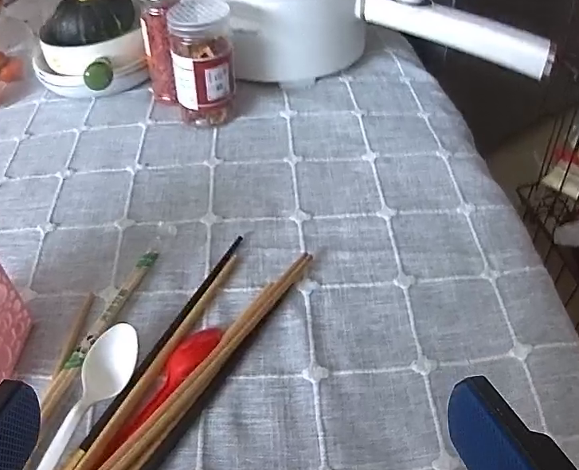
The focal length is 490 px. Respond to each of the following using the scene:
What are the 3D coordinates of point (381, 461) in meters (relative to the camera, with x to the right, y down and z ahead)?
(0.055, 0.132, 0.262)

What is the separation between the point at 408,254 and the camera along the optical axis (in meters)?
0.370

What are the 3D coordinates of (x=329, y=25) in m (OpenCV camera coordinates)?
(0.044, -0.215, 0.474)

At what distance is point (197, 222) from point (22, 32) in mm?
369

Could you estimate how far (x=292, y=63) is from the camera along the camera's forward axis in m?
0.494

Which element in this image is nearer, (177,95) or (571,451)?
(571,451)

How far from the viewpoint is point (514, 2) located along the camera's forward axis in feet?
2.157

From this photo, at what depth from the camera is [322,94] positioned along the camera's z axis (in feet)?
1.686

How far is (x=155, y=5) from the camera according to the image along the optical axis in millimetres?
415

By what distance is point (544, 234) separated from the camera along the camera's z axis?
0.536m

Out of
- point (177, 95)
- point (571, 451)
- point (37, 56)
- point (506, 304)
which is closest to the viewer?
point (571, 451)

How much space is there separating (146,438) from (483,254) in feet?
0.915

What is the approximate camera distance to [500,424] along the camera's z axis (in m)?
0.085

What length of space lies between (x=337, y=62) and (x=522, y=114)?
0.590 m

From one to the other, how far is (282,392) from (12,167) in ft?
1.153

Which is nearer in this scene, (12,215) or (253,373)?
(253,373)

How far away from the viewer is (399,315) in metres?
0.333

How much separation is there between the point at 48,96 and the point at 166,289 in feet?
1.098

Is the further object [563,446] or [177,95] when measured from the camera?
[177,95]

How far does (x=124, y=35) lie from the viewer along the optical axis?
46.4 cm

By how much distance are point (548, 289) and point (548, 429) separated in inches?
4.68

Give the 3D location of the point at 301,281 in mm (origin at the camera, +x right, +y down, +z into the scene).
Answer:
(9, 33, 353)

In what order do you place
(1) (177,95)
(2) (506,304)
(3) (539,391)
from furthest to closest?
1. (1) (177,95)
2. (2) (506,304)
3. (3) (539,391)
